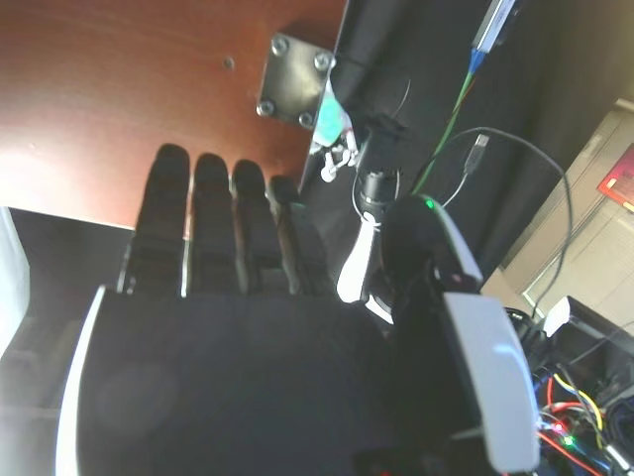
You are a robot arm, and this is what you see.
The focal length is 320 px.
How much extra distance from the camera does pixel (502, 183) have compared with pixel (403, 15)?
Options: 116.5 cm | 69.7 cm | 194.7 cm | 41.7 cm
41.7 cm
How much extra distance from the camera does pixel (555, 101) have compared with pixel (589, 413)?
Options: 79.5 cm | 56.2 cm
56.2 cm
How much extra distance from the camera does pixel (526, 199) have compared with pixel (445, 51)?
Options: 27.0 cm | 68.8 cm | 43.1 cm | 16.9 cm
43.1 cm
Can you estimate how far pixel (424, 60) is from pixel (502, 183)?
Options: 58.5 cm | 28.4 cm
58.5 cm
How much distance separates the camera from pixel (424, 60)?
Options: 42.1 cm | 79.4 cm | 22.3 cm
79.4 cm
